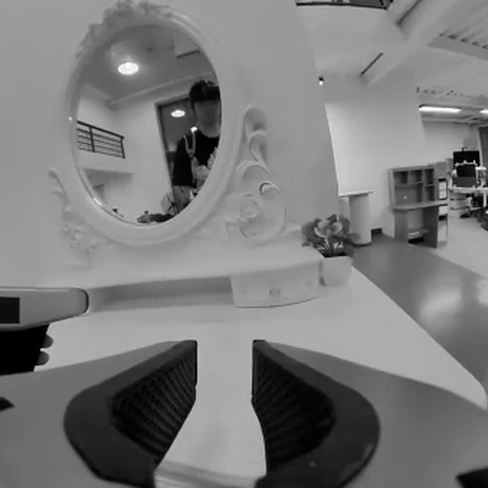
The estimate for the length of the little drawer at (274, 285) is 0.17 meters.
